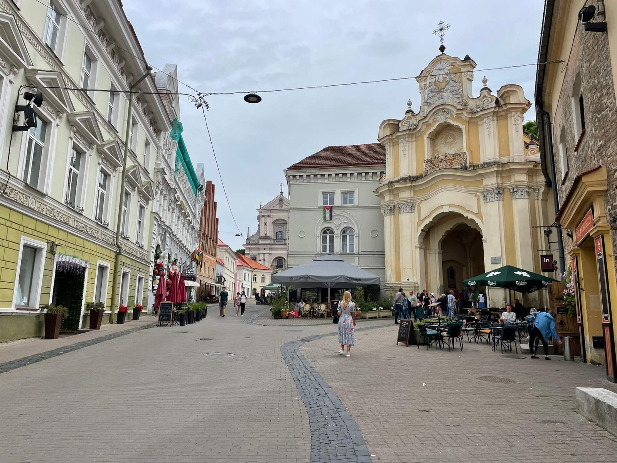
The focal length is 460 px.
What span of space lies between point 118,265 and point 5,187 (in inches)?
374

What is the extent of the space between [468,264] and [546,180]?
17130mm

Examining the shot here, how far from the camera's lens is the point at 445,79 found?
105 ft

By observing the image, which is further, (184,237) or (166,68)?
(184,237)

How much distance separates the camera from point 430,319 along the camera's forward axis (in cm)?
1568

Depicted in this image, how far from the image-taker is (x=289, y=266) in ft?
123

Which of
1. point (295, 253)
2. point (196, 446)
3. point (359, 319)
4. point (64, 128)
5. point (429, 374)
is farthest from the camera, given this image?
point (295, 253)

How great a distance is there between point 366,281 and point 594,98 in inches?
695

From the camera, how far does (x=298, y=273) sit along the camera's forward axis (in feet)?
83.5

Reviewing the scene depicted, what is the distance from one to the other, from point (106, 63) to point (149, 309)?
49.6ft

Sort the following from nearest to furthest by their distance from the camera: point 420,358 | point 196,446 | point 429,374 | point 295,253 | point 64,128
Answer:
point 196,446 < point 429,374 < point 420,358 < point 64,128 < point 295,253

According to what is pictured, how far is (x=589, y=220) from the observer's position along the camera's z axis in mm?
9070

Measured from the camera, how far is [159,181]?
2784cm

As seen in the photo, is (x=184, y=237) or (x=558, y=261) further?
(x=184, y=237)

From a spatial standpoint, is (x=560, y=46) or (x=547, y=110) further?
(x=547, y=110)

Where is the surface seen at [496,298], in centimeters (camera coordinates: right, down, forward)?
(1109, 392, 2709)

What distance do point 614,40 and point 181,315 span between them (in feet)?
60.5

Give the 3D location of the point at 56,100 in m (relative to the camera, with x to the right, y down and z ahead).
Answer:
(-7.37, -3.84, 13.45)

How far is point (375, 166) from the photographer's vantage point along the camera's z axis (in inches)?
1464

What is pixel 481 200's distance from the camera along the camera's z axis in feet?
97.3

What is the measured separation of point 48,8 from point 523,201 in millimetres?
25912

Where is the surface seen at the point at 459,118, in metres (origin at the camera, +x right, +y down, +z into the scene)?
(10.25, -7.66, 31.16)

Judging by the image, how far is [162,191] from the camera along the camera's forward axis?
96.5 feet
